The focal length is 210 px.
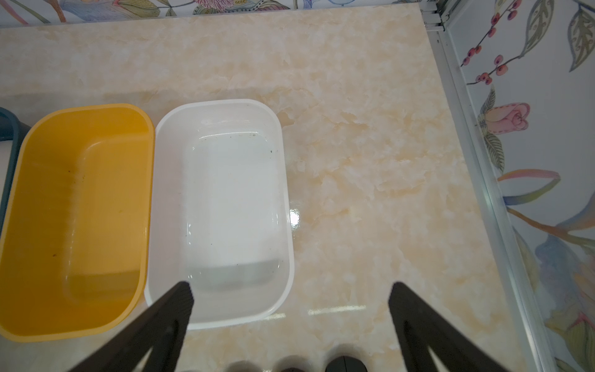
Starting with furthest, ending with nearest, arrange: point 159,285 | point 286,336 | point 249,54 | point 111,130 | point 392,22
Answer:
point 392,22 → point 249,54 → point 111,130 → point 286,336 → point 159,285

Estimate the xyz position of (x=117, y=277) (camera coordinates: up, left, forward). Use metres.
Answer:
(-0.124, 0.232, 0.278)

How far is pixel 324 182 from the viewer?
320mm

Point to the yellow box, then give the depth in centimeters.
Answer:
(80,209), 29.8 centimeters

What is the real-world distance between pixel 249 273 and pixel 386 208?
0.218 meters

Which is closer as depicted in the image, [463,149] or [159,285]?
[159,285]

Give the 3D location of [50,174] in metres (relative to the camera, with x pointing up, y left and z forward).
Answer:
(0.004, 0.322, 0.278)

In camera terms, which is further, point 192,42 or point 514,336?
point 192,42

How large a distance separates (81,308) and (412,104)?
1.806 feet

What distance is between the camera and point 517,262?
13.40 inches

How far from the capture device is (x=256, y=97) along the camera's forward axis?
352 mm

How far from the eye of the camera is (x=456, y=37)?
1.419 feet

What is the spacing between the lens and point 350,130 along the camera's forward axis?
34.1 cm

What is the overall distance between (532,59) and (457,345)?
17.95 inches

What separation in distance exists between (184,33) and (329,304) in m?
0.485

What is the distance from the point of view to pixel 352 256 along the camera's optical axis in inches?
11.64

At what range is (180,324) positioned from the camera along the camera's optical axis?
8.7 cm

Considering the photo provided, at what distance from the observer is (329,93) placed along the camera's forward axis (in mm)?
357
